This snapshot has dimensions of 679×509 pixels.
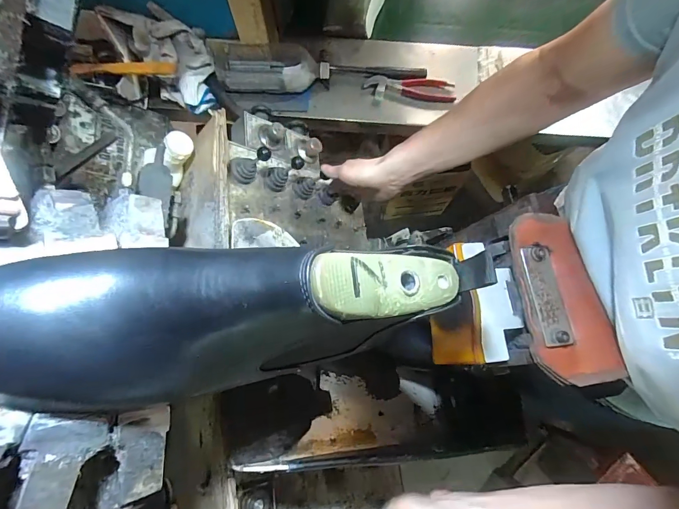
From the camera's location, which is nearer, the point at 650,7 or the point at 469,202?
the point at 650,7

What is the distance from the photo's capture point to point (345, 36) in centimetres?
88.2

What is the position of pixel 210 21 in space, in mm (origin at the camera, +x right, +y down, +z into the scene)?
(-275, -496, 772)

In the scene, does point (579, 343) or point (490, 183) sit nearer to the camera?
point (579, 343)

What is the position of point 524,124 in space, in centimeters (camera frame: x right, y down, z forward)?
(23.0, -16.2, 45.0)

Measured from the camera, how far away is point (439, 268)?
224 mm

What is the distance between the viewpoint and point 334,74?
802 mm

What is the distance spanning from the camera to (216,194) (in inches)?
19.37

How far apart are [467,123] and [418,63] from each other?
459mm

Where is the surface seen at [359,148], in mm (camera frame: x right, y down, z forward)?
(58, -308, 1052)

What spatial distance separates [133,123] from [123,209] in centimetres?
54.7

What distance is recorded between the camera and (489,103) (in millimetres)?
449

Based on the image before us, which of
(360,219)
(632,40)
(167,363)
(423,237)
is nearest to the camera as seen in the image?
(167,363)

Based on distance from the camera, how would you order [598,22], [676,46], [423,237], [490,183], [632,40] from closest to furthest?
[676,46], [632,40], [598,22], [423,237], [490,183]

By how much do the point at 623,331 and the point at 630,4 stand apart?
256 millimetres

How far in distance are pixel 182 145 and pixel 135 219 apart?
0.997 ft

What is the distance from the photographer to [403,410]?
0.577 metres

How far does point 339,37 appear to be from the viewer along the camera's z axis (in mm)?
874

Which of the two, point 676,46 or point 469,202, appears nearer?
point 676,46

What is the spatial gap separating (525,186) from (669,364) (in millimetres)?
1282

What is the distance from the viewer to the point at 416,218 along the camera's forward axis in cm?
149.6

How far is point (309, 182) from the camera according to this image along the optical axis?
655mm

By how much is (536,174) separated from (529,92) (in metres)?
1.072
